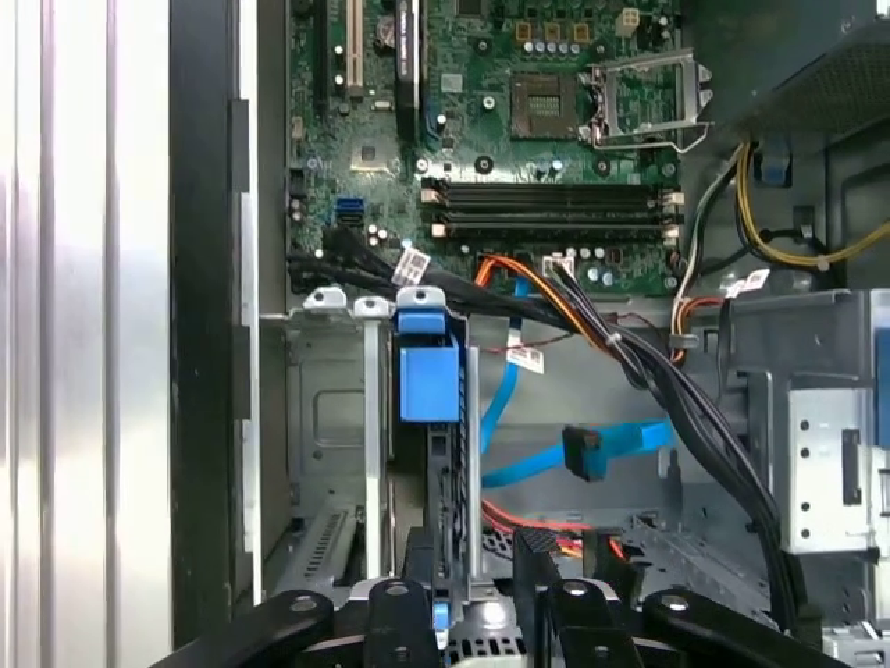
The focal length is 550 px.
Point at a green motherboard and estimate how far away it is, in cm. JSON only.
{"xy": [462, 166], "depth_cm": 34.5}
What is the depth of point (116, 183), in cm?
35.2
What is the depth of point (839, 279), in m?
0.346
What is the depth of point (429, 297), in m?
0.200
